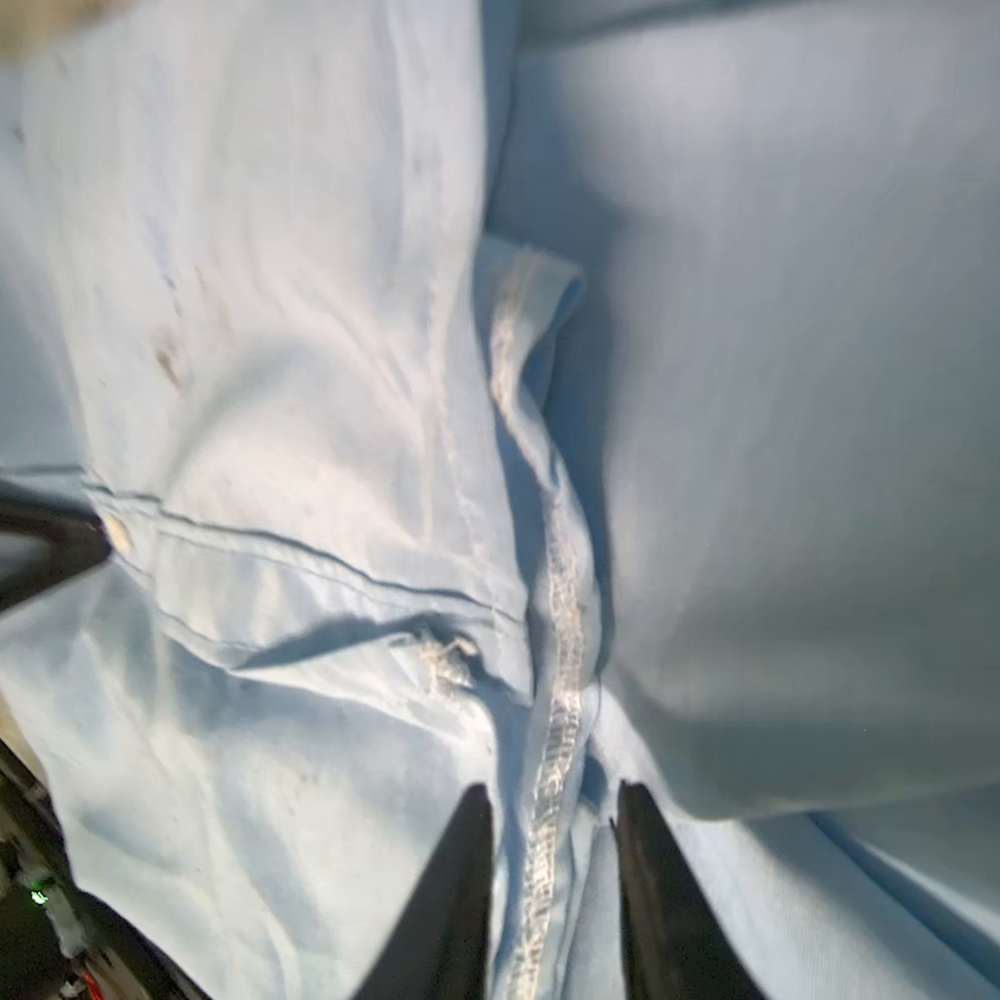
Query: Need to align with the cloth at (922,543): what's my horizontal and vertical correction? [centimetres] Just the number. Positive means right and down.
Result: (+5.7, -4.3)
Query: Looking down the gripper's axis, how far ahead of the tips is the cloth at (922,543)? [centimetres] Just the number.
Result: 1.0
